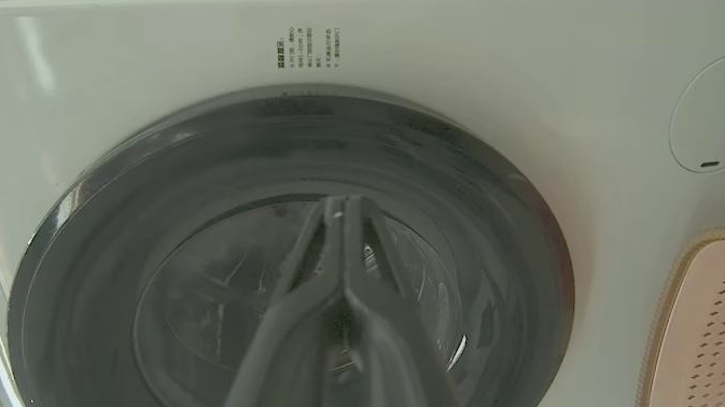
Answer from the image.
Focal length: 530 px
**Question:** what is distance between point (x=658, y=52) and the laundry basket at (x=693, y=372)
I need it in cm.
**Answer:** 29.4 centimetres.

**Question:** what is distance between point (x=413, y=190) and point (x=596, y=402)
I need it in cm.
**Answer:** 35.9 centimetres.

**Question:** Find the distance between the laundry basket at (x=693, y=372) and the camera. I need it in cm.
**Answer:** 48.8 centimetres.

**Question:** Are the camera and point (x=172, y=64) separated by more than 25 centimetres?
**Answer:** Yes.

